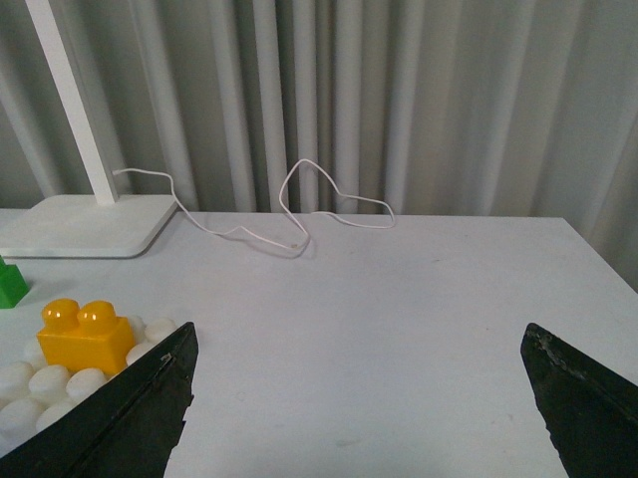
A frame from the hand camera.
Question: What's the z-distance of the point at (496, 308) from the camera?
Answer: Its depth is about 406 mm.

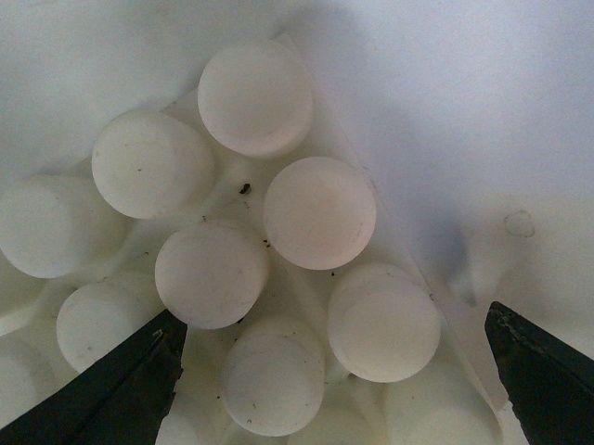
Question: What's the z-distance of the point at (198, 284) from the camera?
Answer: Its depth is about 86 mm.

